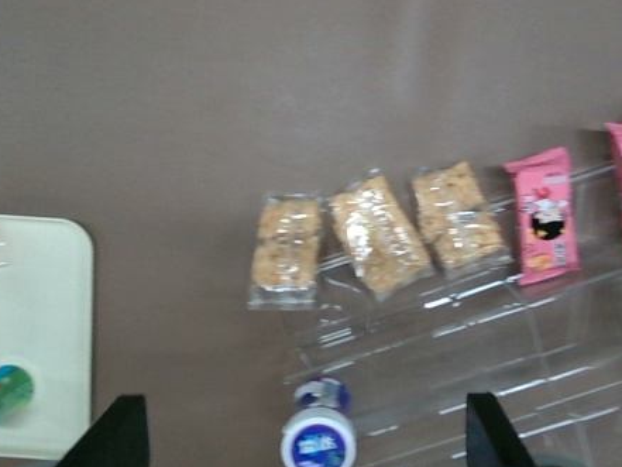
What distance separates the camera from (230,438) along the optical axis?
2.004ft

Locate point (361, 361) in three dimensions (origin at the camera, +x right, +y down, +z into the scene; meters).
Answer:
(0.055, 0.137, 0.587)

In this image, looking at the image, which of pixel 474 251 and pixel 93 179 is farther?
pixel 93 179

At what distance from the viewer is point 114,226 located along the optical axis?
59.0 cm

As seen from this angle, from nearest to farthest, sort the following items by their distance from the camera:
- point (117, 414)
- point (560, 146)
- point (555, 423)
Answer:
point (117, 414) < point (560, 146) < point (555, 423)

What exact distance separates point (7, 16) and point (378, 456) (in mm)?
609

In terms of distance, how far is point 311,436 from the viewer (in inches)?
16.58

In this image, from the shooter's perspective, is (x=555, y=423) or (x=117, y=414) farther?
(x=555, y=423)

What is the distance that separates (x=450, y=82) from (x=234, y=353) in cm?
36.6

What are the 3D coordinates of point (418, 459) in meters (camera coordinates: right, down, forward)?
(0.118, 0.247, 0.595)

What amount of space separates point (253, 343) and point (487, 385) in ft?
0.84

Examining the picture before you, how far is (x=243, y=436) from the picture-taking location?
60.9 centimetres

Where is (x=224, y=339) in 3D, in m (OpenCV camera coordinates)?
(-0.092, 0.113, 0.597)

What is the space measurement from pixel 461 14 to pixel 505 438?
512mm

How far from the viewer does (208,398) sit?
0.61 metres

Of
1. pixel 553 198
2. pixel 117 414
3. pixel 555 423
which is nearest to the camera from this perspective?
pixel 117 414

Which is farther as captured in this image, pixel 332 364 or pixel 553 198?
pixel 332 364

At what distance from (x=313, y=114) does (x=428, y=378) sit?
12.04 inches

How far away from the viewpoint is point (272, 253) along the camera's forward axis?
1.765ft

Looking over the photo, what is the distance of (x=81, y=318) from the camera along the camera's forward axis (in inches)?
23.78

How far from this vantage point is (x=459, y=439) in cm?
58.8

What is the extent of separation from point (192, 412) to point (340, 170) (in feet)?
1.02

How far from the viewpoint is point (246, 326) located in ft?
1.95
